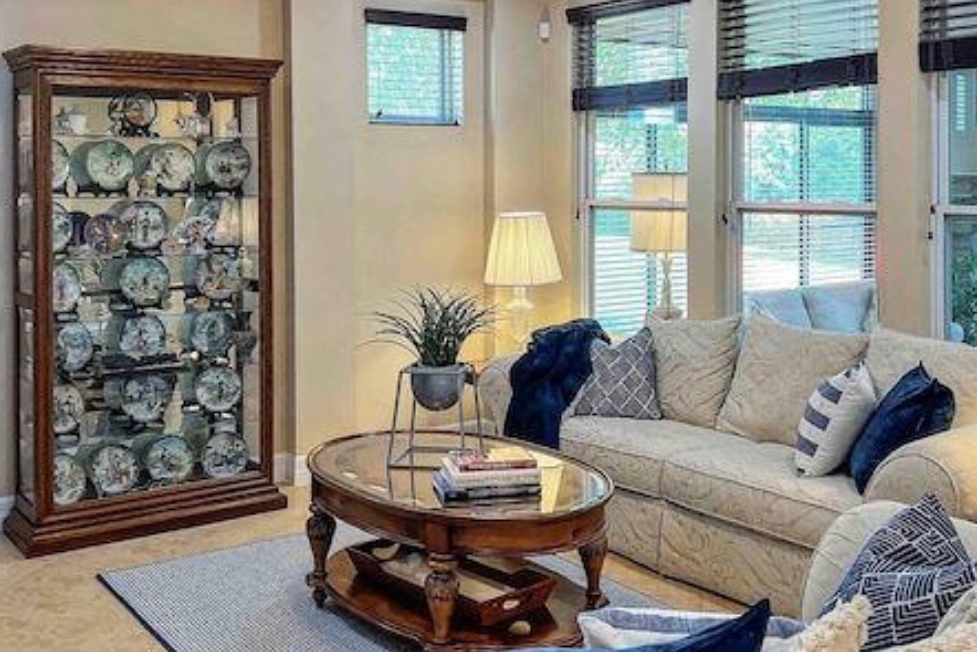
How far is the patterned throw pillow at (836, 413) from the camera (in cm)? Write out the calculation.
Edges: (862, 363), (802, 476)
Real size ~ 42.8 cm
Size in pixels = sqrt((862 - 802)**2 + (476 - 363)**2) = 128 px
Focal length ~ 1190 px
Distance = focal length * real size / size in pixels = 1190 * 42.8 / 128 = 397.9 cm
